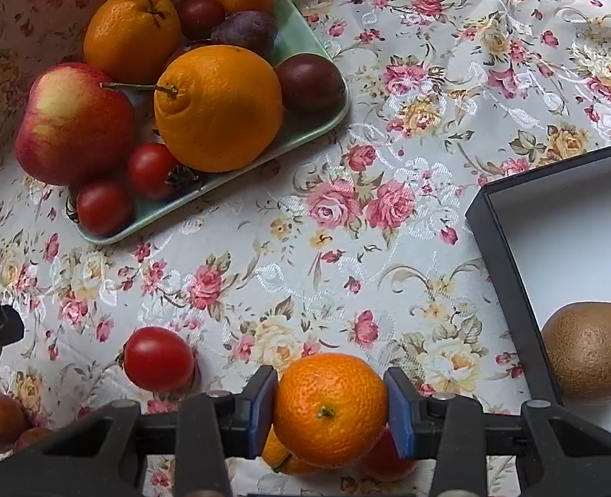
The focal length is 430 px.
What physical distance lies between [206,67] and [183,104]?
20 mm

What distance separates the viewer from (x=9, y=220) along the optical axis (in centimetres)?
26.4

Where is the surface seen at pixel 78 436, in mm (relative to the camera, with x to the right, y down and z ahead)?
(-45, 36, 71)

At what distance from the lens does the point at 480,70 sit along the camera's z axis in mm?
233

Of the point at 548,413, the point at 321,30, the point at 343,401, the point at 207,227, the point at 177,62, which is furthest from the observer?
the point at 321,30

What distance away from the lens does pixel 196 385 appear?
0.697 feet

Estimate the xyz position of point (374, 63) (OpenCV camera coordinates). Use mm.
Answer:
(41, -115, 249)

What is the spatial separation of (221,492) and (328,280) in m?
0.16

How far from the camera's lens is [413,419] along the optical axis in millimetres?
92

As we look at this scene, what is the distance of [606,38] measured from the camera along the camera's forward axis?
227mm

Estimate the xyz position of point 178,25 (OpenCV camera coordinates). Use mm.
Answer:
(-81, -140, 239)

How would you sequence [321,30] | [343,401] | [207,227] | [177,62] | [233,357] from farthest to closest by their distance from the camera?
[321,30] > [207,227] > [233,357] > [177,62] > [343,401]

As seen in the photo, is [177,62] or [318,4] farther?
[318,4]

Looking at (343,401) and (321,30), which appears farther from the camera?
(321,30)

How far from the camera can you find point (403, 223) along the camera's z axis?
0.720 ft

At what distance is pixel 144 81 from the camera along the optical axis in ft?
0.80

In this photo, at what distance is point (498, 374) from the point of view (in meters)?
0.19

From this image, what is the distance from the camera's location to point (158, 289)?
0.756 feet

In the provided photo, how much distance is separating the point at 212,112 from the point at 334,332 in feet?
0.39

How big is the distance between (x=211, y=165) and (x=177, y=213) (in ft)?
0.14

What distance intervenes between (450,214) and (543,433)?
0.16 meters

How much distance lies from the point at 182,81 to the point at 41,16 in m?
0.15

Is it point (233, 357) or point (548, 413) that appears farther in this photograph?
point (233, 357)
